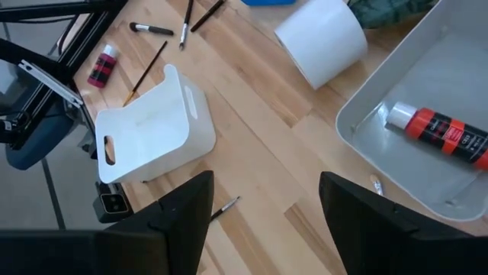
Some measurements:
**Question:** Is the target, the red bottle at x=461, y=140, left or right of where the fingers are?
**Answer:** right

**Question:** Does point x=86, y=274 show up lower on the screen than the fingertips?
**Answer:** yes

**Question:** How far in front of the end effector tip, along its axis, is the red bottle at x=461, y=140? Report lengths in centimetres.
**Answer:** ~12.9cm

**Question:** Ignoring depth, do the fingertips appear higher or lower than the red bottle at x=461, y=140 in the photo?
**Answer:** lower

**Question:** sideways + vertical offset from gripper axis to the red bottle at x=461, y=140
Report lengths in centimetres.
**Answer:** 20.2cm right; 3.1cm down

